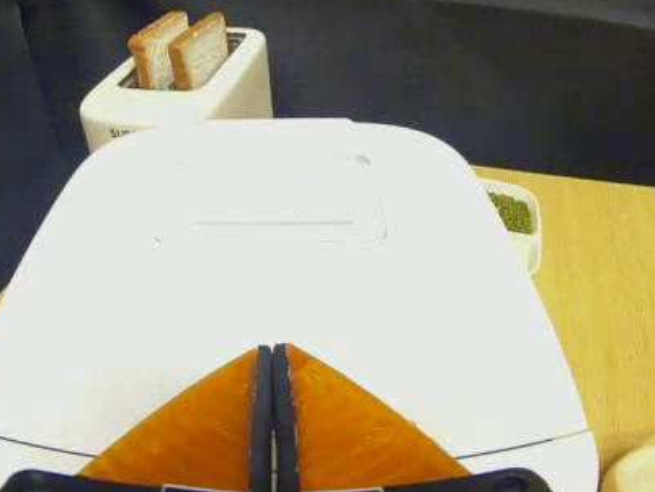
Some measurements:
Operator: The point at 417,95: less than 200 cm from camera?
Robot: Yes.
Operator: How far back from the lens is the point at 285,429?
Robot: 11.6 cm, roughly.
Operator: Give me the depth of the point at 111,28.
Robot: Depth: 60.4 cm.
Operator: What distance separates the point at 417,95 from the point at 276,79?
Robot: It's about 18.8 cm.
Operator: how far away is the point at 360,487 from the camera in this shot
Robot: Roughly 9.2 cm from the viewpoint.
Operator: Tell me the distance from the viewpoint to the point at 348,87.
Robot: 64.9 cm or so.
